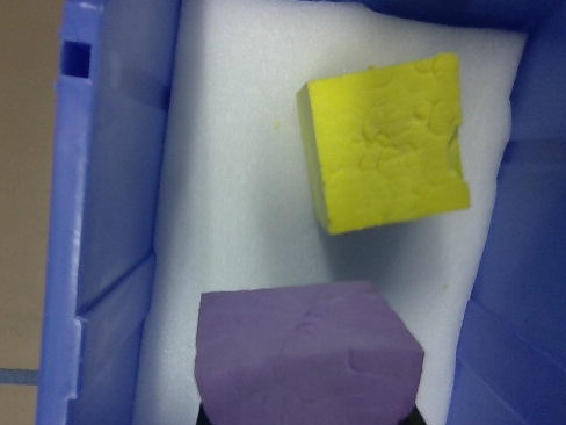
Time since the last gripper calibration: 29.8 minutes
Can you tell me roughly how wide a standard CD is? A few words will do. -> About 12 centimetres
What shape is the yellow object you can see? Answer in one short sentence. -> It is roughly a cube, with a small notch in one edge.
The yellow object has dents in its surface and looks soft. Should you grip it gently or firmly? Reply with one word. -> Gently
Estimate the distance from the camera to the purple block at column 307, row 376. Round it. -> around 5 inches
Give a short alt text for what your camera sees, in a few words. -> Yellow and purple blocks in a blue bin
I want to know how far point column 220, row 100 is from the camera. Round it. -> around 10 inches
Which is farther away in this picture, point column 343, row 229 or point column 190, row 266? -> point column 190, row 266
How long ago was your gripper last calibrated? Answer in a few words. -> 29.8 minutes ago
